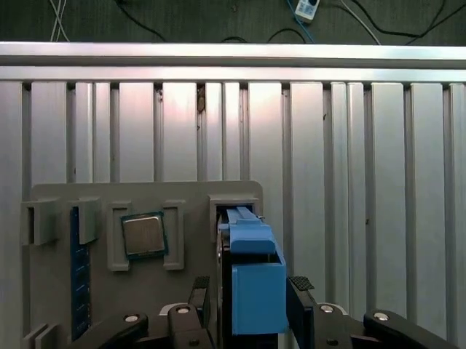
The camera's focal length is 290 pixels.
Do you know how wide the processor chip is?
0.035 m
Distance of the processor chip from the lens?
0.244 m
